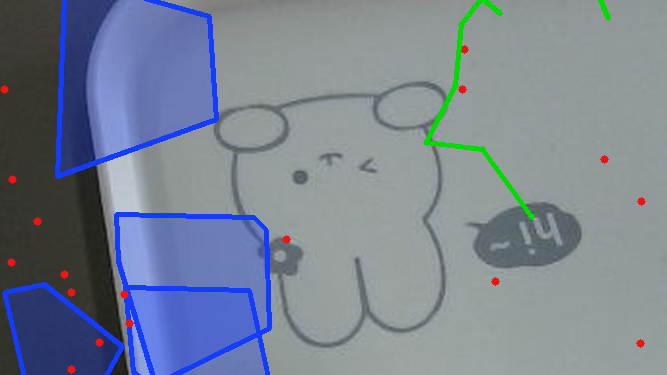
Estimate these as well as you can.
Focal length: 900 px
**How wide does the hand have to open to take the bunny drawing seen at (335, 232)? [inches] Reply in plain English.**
The true width of the bunny drawing seen at (335, 232) is 1.9 in.

